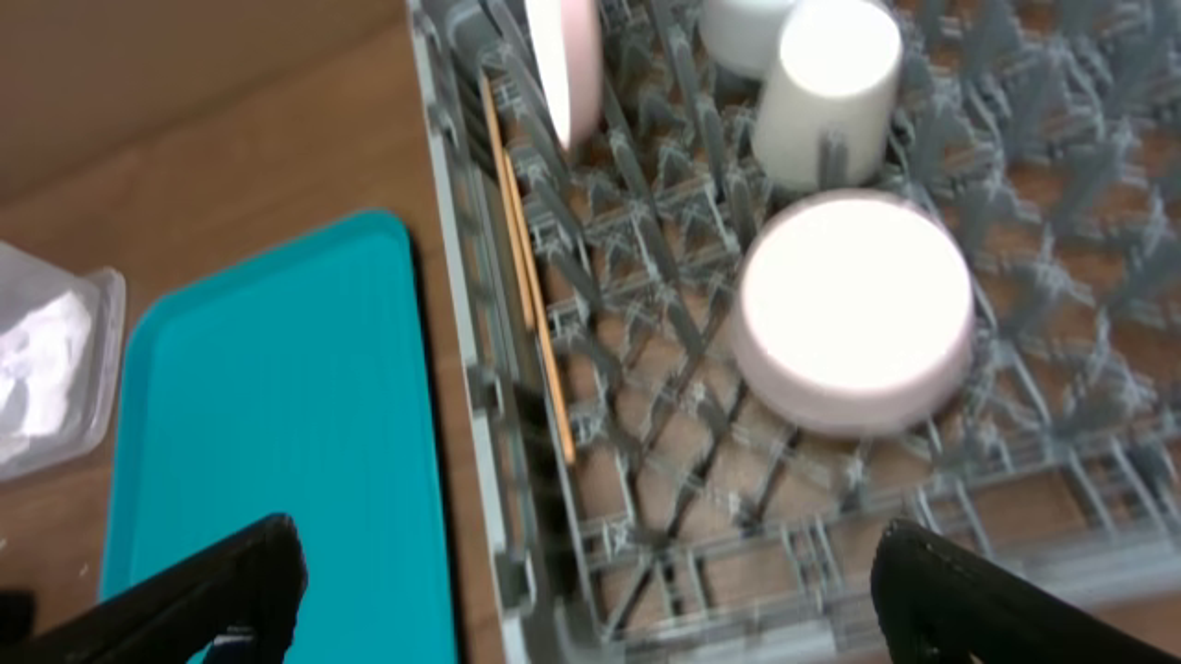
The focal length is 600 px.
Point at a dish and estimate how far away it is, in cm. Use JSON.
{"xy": [855, 305], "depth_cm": 26.7}
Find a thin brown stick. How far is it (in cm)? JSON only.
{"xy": [530, 273], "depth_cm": 41.2}
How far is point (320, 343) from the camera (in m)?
0.486
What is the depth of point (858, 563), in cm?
30.7
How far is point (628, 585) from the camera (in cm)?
33.6
